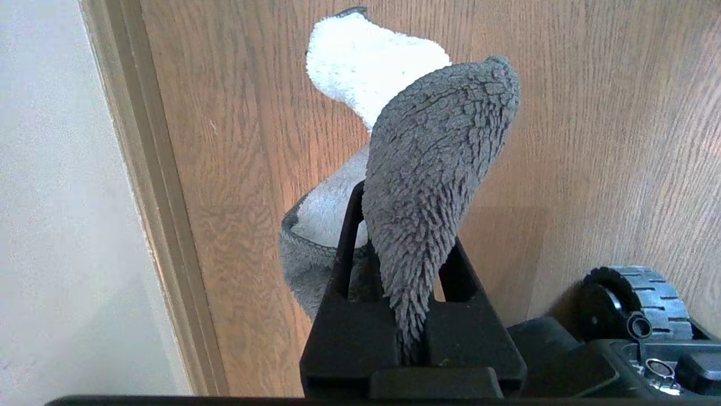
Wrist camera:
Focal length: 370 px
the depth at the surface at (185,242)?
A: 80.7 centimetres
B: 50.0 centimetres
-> B: 50.0 centimetres
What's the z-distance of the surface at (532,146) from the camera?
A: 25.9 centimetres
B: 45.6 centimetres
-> B: 45.6 centimetres
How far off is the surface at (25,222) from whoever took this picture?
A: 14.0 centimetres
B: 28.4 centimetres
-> B: 28.4 centimetres
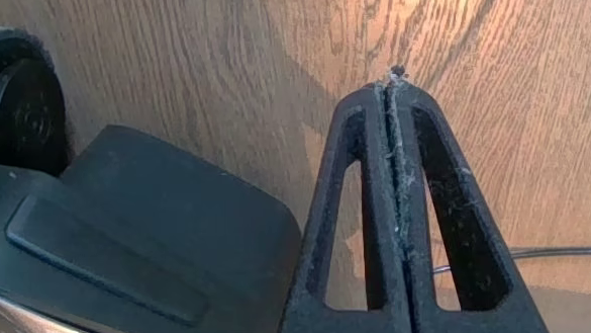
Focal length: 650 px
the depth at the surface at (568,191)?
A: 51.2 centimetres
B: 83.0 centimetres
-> A: 51.2 centimetres
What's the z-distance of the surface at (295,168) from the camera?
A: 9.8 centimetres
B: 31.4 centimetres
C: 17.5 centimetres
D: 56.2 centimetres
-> D: 56.2 centimetres
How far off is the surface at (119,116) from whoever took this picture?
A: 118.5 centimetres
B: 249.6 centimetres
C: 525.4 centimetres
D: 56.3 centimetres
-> D: 56.3 centimetres
